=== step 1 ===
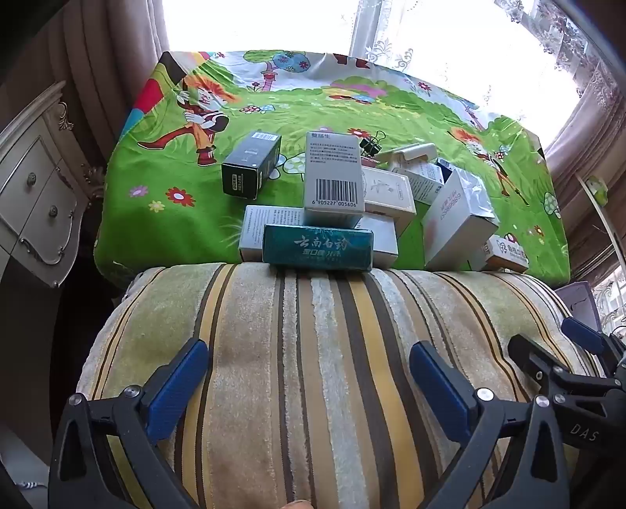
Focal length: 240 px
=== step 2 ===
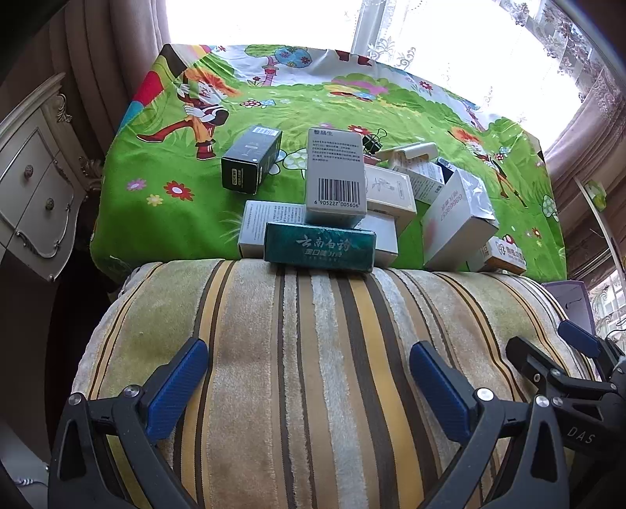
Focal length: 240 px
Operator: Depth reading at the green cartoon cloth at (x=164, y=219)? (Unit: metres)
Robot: 0.201
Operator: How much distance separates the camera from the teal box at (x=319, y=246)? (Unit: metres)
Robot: 0.149
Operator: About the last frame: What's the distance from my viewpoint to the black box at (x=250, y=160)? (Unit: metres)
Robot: 0.204
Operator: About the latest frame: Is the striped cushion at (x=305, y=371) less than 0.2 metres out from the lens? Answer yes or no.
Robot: Yes.
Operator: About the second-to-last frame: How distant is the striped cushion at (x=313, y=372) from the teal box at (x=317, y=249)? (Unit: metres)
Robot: 0.077
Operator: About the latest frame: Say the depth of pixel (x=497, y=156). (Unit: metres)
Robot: 0.436
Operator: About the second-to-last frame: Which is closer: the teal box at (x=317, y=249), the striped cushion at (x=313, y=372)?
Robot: striped cushion
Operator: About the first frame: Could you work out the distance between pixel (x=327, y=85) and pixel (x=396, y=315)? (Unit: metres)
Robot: 0.590
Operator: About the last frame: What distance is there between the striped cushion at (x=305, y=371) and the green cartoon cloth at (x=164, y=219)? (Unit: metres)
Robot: 0.195
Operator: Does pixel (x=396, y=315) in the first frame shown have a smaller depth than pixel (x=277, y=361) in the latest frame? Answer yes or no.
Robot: No.
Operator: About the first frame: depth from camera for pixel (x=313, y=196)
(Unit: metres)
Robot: 0.150
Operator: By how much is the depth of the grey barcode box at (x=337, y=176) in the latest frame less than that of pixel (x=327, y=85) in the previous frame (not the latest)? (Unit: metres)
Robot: 0.318
